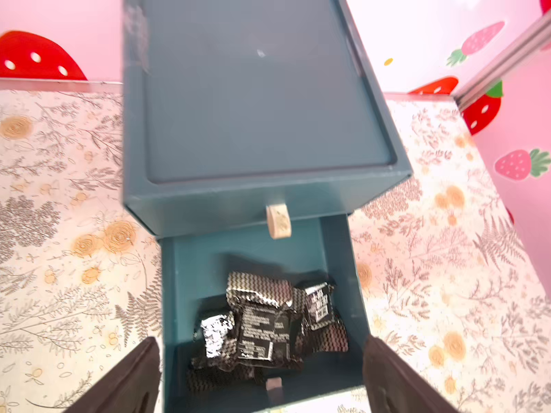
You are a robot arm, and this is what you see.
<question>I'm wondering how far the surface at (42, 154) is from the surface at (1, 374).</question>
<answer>25.9 centimetres</answer>
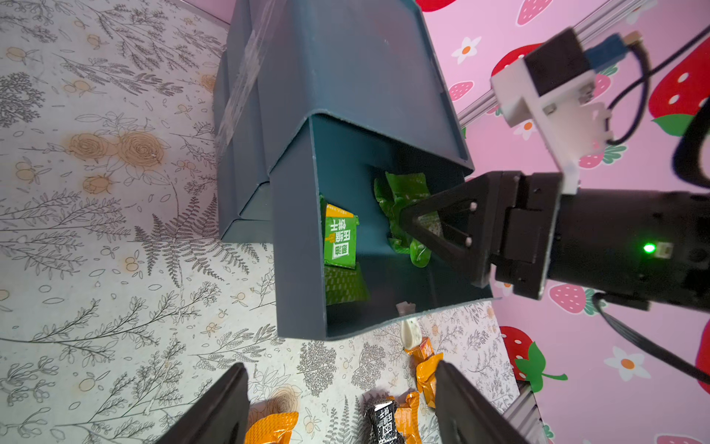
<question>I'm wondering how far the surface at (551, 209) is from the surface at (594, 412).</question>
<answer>71.3 centimetres</answer>
